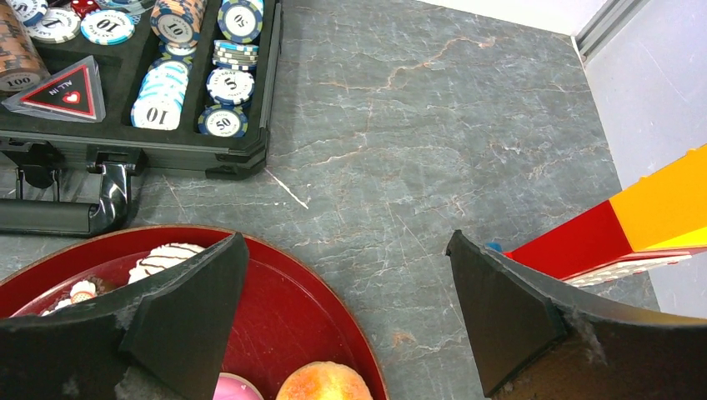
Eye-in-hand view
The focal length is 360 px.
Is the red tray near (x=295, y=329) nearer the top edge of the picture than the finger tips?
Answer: Nope.
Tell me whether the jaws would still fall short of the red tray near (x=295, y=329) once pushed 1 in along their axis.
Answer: Nope
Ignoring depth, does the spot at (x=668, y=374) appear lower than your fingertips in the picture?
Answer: Yep.
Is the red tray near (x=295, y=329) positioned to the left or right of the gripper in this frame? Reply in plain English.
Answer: Looks like left.
